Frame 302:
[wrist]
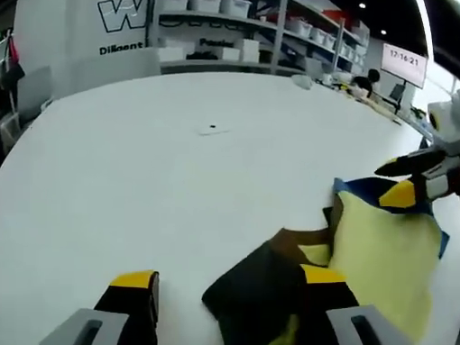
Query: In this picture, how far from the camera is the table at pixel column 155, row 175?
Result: I'd say 214mm.
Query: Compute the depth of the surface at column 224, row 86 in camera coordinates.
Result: The surface at column 224, row 86 sits about 603mm away.
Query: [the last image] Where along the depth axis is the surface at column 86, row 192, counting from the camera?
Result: Around 177mm.
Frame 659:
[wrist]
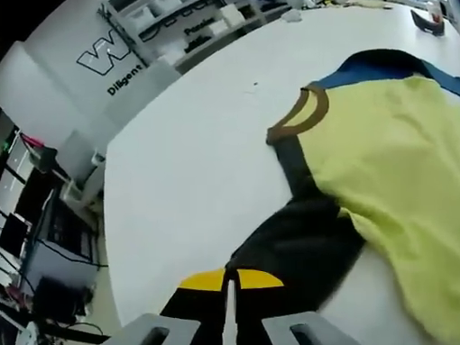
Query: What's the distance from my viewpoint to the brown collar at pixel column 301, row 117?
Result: Approximately 269mm.
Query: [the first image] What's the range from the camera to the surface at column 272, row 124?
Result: It's about 376mm away.
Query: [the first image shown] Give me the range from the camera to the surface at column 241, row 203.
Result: I'd say 196mm.
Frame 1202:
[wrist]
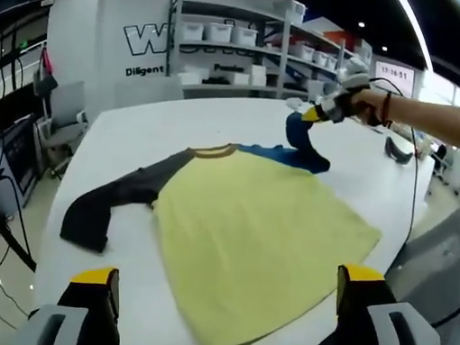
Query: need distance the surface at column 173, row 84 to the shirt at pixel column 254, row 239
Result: Approximately 1144mm.
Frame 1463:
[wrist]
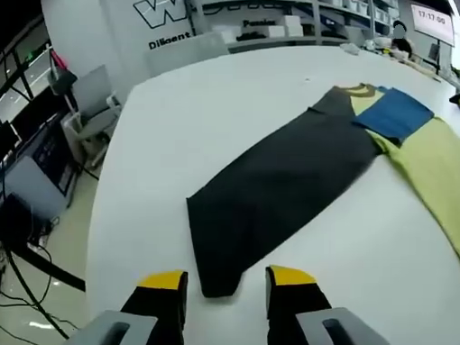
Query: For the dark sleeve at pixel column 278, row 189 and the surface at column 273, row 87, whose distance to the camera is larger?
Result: I think the surface at column 273, row 87.
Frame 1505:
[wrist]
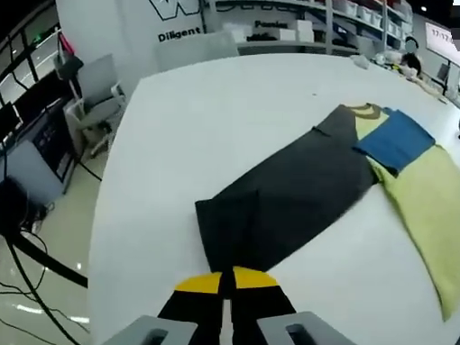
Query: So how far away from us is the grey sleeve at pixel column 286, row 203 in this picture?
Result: 200mm from the camera.
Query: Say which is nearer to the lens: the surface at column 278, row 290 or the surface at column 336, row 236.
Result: Pretty sure it's the surface at column 278, row 290.
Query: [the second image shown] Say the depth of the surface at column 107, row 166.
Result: The surface at column 107, row 166 sits about 615mm away.
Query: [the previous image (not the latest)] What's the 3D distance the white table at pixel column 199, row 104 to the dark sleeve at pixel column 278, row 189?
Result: Around 285mm, point to point.
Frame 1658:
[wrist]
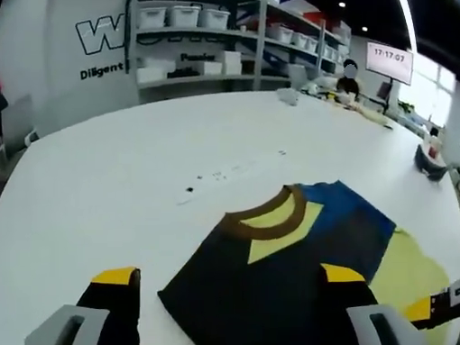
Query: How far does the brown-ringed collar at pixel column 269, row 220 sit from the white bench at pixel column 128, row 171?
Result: Estimated: 263mm.
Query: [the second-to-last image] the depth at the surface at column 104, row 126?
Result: Depth: 1639mm.
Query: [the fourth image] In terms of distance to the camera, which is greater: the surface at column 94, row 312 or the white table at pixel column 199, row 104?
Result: The white table at pixel column 199, row 104.
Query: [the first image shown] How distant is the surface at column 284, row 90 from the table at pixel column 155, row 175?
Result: Roughly 642mm in a straight line.
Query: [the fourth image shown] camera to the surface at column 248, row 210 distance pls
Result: It's 174mm away.
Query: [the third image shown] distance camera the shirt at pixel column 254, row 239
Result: Estimated at 273mm.
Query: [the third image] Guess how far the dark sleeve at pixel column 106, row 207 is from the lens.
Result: Depth: 285mm.
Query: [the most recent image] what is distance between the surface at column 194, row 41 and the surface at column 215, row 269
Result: They're about 2713mm apart.
